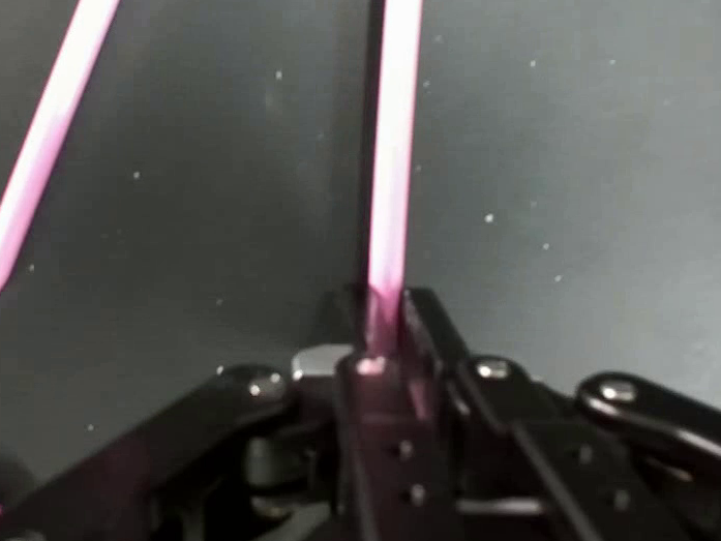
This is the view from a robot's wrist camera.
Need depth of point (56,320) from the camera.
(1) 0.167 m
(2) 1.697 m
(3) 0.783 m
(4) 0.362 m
1
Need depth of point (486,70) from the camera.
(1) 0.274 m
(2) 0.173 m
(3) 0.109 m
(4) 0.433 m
2
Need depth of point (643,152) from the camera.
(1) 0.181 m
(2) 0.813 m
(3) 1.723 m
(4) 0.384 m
1
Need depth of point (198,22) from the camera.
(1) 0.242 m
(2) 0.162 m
2
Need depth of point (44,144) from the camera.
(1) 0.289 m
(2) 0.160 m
2
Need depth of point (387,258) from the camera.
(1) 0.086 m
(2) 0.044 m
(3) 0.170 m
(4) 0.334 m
3
